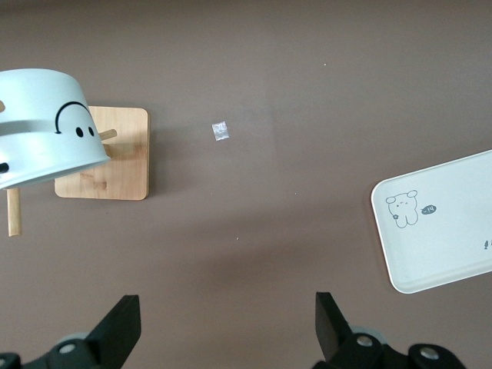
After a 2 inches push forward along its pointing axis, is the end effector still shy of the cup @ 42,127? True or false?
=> True
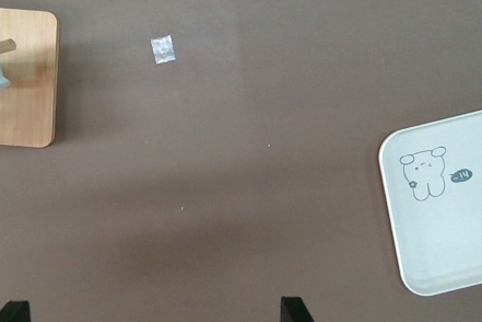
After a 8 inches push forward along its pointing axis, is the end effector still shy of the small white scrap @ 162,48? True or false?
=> True
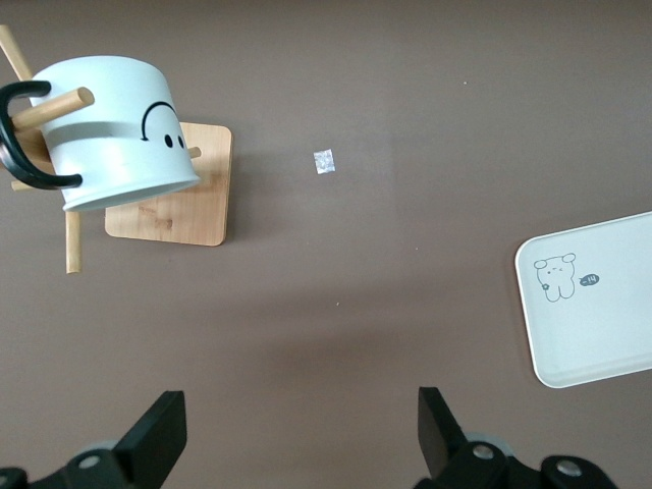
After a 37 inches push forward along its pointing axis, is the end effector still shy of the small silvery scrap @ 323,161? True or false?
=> False
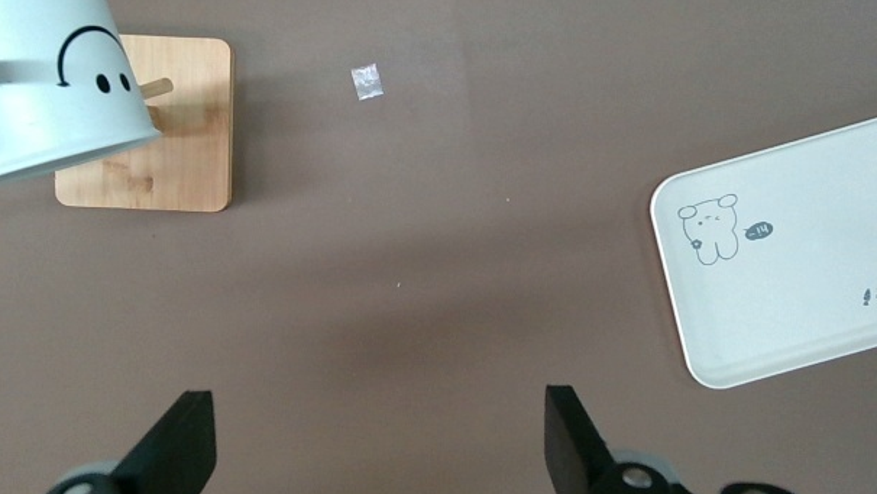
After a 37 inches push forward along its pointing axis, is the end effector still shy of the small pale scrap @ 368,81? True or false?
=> False
